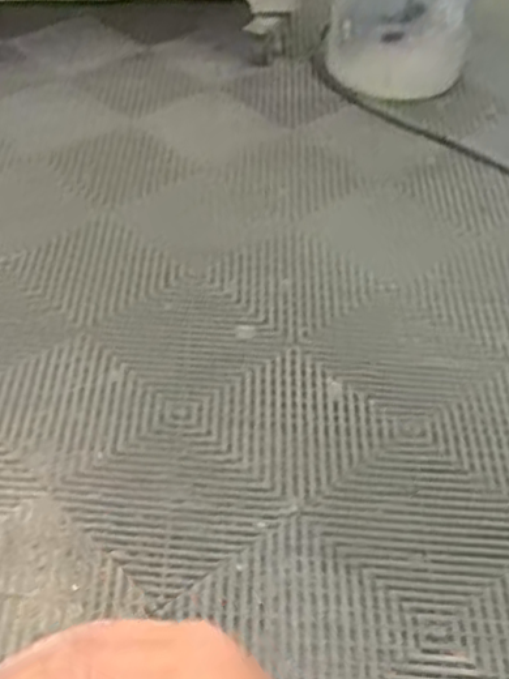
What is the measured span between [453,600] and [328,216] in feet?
2.231

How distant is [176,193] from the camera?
4.591 ft

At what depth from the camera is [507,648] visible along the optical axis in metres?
0.894

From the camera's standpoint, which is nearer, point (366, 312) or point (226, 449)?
point (226, 449)

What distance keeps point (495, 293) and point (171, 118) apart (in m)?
0.606

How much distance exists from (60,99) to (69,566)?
926 mm

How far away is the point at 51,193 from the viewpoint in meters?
1.367

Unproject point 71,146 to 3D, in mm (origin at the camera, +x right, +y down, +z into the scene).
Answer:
(-298, -304, 1458)

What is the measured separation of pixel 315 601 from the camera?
91.0cm

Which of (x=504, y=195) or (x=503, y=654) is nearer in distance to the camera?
(x=503, y=654)

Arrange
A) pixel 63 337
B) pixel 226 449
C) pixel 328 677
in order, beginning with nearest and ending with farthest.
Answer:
1. pixel 328 677
2. pixel 226 449
3. pixel 63 337

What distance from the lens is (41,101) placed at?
1.557m

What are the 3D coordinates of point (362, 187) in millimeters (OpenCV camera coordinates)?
(167, -234, 1488)

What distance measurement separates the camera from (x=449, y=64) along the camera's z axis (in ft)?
5.377

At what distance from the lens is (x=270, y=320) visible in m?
1.235

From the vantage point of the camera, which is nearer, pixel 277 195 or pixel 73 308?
pixel 73 308

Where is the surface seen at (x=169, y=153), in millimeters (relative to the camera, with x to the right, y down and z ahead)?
(-141, -291, 1466)

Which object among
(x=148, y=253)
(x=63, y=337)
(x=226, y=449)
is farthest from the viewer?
(x=148, y=253)

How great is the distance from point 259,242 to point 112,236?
21.8 cm

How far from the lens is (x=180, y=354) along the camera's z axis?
3.824ft

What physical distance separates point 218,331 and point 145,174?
347 mm

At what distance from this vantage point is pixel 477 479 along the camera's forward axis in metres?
1.069

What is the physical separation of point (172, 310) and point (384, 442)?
0.345 metres
